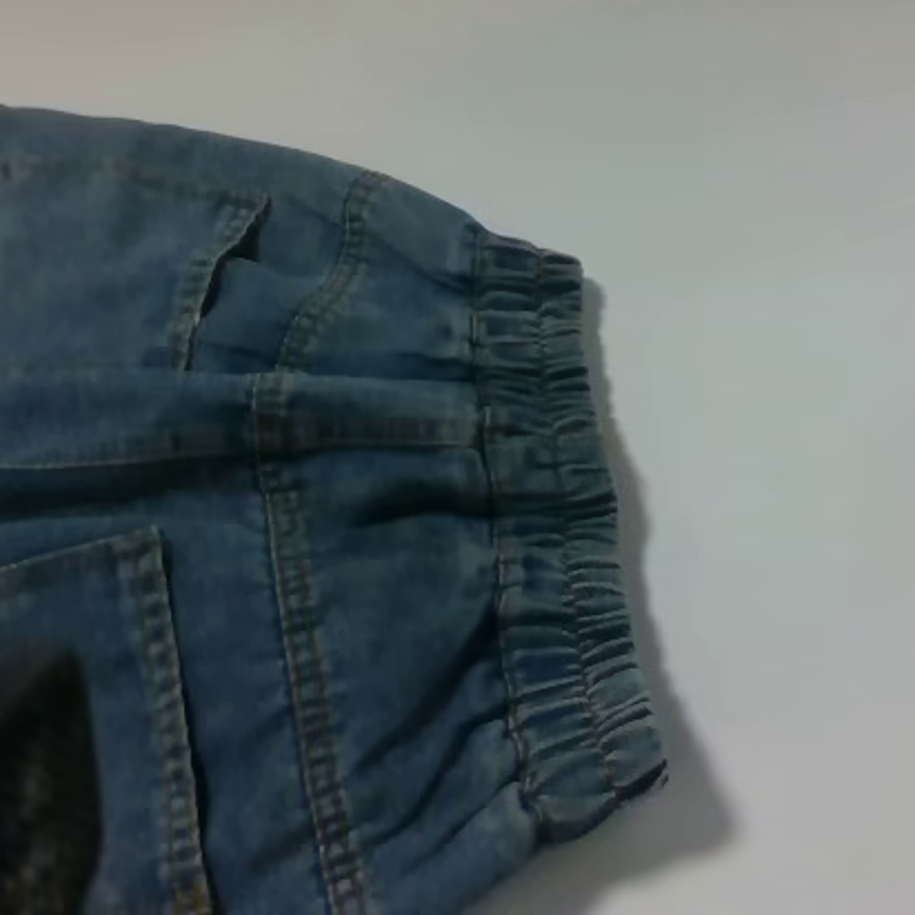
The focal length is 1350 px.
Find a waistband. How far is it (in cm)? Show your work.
Pixel: (551, 560)
Opposite edges: (495, 542), (616, 521)
Size in the image = √((616 - 495)² + (542 - 521)²) = 123 px
True size ≈ 4.0 cm
Distance = focal length × true size / size in the image = 1350 × 4.0 / 123 = 43.9 cm
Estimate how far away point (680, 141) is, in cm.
59.9
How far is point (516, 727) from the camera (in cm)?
38.5
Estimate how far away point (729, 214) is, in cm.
56.8
